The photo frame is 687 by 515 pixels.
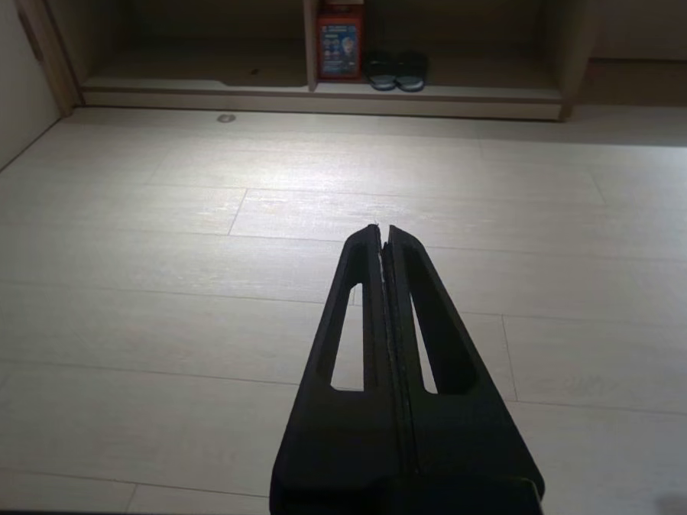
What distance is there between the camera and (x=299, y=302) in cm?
102.5

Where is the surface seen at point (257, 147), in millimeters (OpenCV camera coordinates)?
(-255, -329, 1488)

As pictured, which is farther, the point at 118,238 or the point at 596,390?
the point at 118,238

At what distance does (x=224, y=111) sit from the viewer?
1.671 meters

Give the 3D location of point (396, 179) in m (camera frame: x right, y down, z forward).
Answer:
(0.144, -0.212, 1.356)

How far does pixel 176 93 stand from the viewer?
1645mm

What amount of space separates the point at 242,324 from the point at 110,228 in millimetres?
480

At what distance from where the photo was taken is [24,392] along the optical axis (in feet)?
2.879

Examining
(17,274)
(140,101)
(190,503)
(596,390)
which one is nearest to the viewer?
(190,503)

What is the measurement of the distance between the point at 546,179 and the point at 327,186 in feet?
1.949

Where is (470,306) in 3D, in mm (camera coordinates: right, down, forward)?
(257, 99, 1007)

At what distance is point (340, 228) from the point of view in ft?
3.911

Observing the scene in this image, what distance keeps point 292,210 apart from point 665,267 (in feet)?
2.839

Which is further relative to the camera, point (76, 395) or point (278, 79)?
point (278, 79)

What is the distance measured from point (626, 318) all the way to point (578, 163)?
0.592 meters

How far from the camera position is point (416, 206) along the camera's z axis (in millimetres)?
1266

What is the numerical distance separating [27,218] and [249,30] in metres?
1.158

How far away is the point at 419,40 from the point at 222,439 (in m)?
1.669

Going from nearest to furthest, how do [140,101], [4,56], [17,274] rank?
[17,274], [4,56], [140,101]

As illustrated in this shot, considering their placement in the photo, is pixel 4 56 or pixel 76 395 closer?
pixel 76 395

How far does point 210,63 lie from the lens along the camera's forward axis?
70.11 inches

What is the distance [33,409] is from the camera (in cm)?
85.0

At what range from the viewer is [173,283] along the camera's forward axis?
1068 mm
